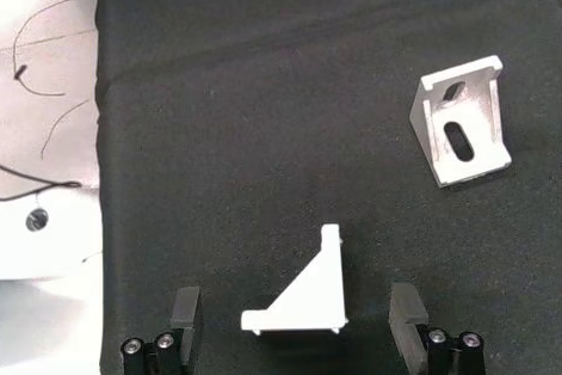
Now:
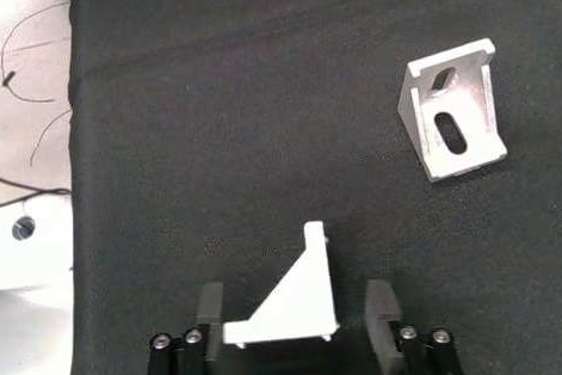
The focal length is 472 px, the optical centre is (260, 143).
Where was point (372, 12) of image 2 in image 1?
[387, 24]
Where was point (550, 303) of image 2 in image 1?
[548, 302]
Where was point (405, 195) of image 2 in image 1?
[414, 198]
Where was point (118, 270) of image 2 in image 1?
[147, 263]
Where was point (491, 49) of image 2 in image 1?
[498, 65]
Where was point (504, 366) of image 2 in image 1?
[503, 358]
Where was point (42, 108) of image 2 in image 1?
[53, 101]
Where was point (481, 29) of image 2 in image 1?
[489, 42]
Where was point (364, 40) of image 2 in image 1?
[378, 50]
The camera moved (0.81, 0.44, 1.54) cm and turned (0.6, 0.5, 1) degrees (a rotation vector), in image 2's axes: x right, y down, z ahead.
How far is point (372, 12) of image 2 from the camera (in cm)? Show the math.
In image 1: (387, 24)
Lens distortion: small
Without the rotation = (387, 24) rotated by (-0.6, -0.5, -1) degrees = (380, 27)
Disparity in y = 27 − 12 = 15 px
Pixels from centre = 27 − 143 = -116 px
Depth = (focal length × move down − pixels from centre × move ahead) ÷ disparity = (472 × 0.44 − (-116) × 1.54) ÷ 15 = (207.68 − (-178.64)) ÷ 15 = 386.32 ÷ 15 = 25.8 cm
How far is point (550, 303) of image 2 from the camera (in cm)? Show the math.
In image 1: (548, 302)
Lens distortion: small
Without the rotation = (548, 302) rotated by (-0.6, -0.5, -1) degrees = (546, 302)
Disparity in x = 546 − 550 = -4 px, too small to triangulate
Estimated depth ≈ 18.3 cm
